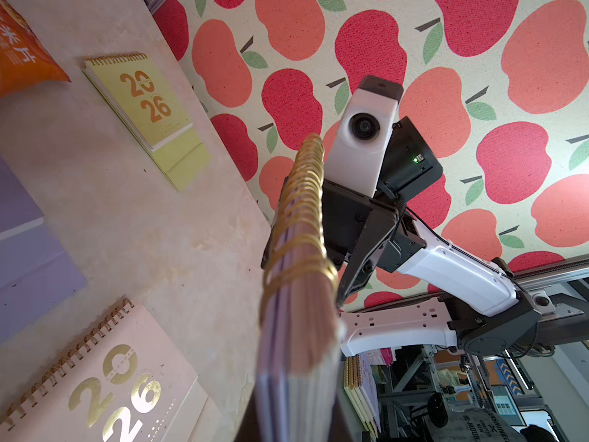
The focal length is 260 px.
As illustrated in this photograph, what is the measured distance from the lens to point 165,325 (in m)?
0.346

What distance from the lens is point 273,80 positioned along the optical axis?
628 mm

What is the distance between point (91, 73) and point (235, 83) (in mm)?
347

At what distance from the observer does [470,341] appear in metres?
0.415

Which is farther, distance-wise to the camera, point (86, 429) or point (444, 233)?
point (444, 233)

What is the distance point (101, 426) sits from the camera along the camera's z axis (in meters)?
0.250

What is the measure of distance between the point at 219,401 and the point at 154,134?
0.414 metres

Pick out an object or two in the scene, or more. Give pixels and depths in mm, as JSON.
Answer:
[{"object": "pale peach calendar", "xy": [103, 382], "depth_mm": 262}]

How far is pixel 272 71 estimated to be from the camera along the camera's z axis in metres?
0.621

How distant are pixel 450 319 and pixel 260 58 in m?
0.650

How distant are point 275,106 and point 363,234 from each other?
1.804 feet

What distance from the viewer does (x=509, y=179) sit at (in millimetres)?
623

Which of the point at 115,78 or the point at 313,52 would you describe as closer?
the point at 115,78

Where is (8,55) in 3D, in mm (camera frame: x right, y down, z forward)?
(-290, -157, 245)

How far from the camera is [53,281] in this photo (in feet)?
0.830

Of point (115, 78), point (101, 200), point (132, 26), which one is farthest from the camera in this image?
point (132, 26)

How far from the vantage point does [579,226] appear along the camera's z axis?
641mm

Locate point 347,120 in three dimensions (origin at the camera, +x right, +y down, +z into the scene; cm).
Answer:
(3.4, -6.0, 16.5)
